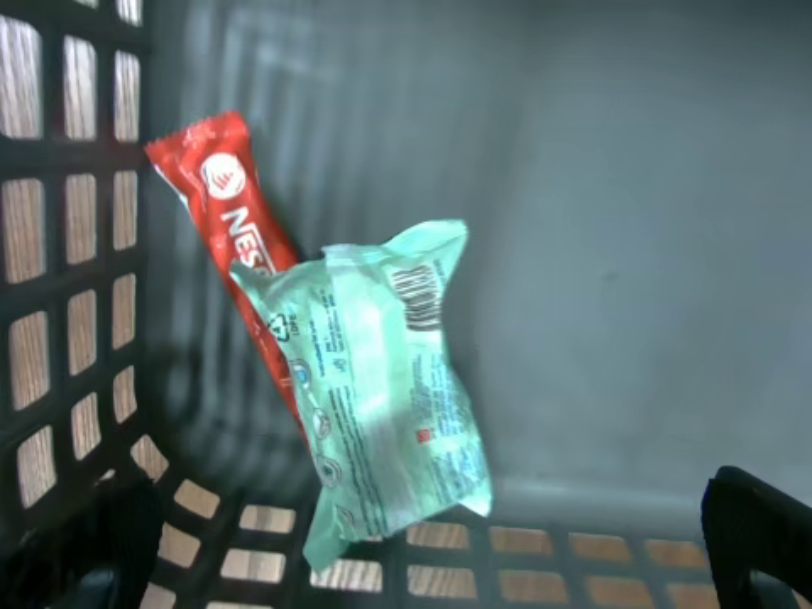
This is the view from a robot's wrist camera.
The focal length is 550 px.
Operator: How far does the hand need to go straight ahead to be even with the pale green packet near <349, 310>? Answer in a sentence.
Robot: The forward distance from the fingertips along the gripper's pointing direction to the pale green packet near <349, 310> is 0.092 m.
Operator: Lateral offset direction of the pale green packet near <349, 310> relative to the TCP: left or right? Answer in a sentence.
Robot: The side of the gripper that the pale green packet near <349, 310> is on is the left.
